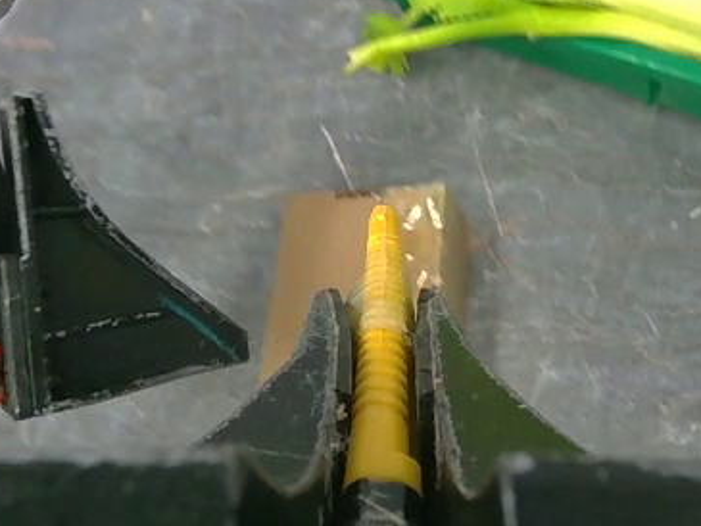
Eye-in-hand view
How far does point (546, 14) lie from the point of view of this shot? 0.359 m
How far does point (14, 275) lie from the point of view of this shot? 0.229 m
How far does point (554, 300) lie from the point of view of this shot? 0.392 m
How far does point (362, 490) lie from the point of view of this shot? 0.086 m
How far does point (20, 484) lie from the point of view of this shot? 0.036 m
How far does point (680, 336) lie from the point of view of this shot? 0.362 m
